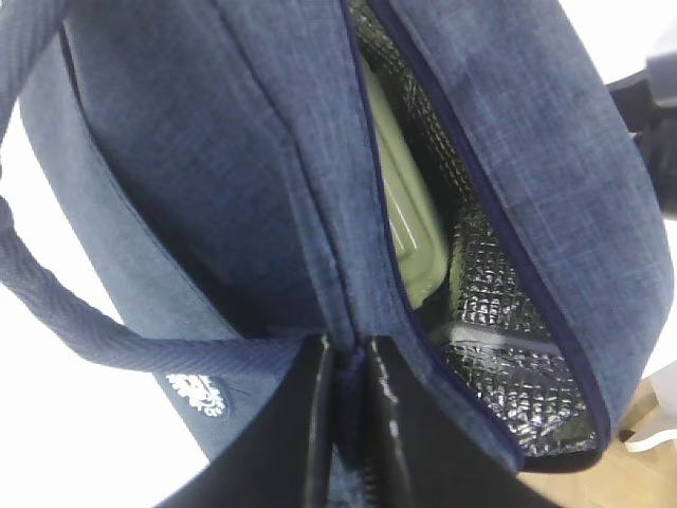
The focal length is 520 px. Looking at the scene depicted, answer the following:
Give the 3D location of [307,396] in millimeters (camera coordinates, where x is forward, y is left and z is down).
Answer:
(89, 5, 27)

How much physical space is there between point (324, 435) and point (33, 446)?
8.99 inches

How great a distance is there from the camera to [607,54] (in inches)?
16.38

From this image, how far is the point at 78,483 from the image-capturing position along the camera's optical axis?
25.0cm

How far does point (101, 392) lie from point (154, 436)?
35 mm

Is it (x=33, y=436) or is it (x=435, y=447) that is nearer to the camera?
(x=435, y=447)

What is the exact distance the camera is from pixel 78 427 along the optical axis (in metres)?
0.25

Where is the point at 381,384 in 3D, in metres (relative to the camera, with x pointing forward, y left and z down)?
(0.093, -0.008, 0.026)

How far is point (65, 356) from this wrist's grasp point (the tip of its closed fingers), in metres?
0.19

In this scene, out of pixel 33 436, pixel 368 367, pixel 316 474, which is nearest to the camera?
pixel 316 474

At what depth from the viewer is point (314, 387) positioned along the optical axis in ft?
0.30

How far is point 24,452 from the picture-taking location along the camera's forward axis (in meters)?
0.24

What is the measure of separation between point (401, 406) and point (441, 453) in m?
0.01

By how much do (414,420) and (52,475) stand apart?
235 mm

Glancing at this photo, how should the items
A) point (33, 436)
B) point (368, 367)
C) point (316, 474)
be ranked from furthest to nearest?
point (33, 436) > point (368, 367) > point (316, 474)

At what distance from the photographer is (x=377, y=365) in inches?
3.91

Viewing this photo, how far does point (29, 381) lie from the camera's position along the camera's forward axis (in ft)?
0.81

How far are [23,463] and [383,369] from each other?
227mm

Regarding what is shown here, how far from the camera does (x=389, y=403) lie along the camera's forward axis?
0.09 metres

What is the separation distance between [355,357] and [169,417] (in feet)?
0.66

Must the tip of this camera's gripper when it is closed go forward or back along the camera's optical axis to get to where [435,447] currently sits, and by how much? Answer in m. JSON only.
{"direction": "back", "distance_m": 0.046}

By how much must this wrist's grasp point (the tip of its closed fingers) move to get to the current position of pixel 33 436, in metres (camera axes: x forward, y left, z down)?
(0.125, 0.145, 0.062)

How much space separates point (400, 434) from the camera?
0.257 ft

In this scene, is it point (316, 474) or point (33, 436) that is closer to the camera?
point (316, 474)

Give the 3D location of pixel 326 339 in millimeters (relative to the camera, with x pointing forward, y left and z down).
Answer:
(110, 3, 22)
